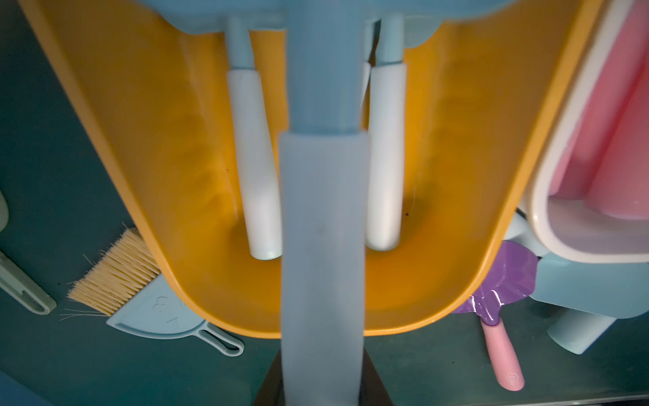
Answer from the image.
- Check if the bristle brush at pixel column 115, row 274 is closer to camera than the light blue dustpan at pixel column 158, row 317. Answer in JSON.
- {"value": true}
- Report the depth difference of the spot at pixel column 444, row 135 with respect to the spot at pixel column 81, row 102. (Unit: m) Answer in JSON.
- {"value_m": 0.047}
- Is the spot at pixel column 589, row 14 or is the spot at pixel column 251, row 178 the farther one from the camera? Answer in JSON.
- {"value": "spot at pixel column 251, row 178"}
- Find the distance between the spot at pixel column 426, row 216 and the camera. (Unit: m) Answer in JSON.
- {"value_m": 0.148}
